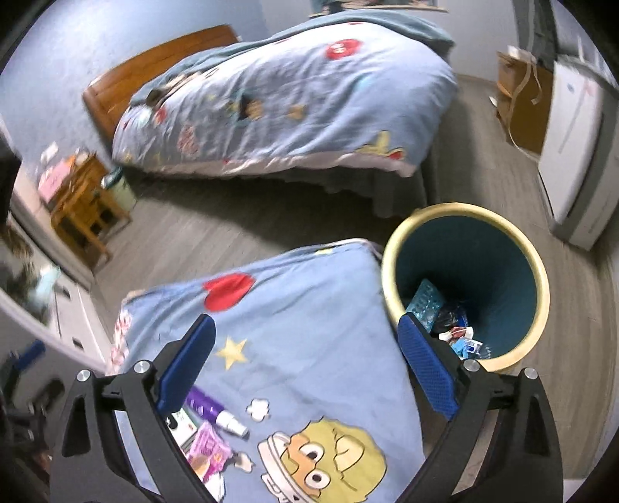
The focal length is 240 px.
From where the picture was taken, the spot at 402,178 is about 0.448 metres away.
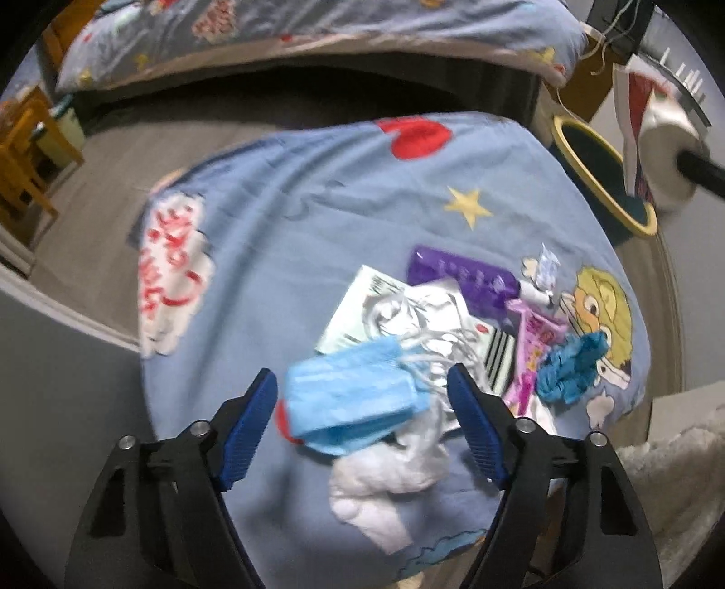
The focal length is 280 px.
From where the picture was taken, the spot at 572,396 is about 0.170 metres away.
